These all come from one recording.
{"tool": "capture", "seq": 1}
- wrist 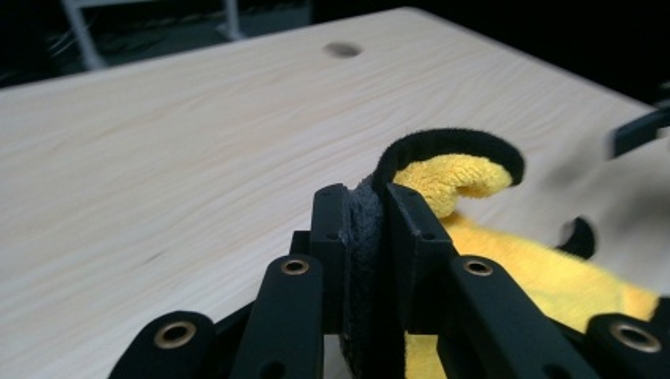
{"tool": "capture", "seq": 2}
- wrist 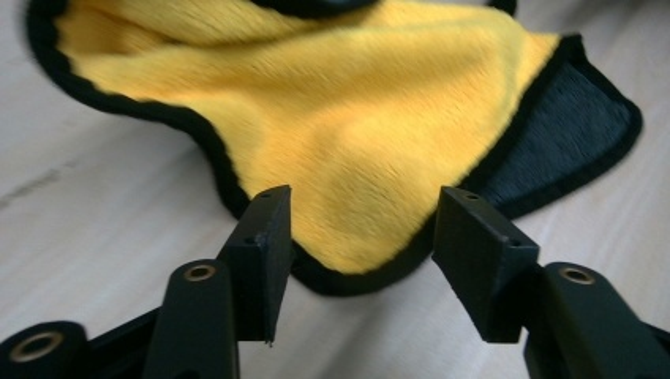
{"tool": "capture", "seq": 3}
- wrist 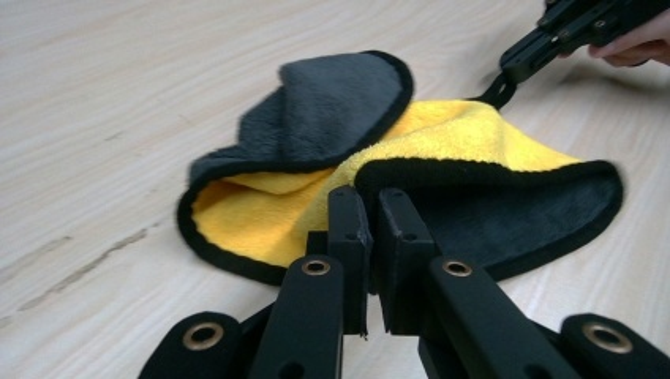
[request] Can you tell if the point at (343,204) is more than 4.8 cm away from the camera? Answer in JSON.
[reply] {"value": true}
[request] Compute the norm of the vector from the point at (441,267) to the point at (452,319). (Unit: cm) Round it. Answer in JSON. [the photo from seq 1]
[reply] {"value_cm": 1}
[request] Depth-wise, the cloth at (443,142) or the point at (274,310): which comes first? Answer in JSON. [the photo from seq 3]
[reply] {"value": "point at (274,310)"}
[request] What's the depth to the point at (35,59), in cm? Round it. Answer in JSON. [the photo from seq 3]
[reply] {"value_cm": 28}
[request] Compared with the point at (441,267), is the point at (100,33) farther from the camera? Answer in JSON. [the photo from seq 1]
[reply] {"value": true}
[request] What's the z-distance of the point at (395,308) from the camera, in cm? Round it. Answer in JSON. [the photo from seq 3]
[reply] {"value_cm": 8}
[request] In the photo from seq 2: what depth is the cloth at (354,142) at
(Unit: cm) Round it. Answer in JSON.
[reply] {"value_cm": 15}
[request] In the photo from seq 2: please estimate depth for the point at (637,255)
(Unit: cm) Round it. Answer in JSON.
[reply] {"value_cm": 15}
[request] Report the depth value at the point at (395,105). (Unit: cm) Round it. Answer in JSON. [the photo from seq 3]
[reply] {"value_cm": 23}
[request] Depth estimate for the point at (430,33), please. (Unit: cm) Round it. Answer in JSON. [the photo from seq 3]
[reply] {"value_cm": 37}
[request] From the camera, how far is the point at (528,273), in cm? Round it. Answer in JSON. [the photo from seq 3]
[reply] {"value_cm": 20}
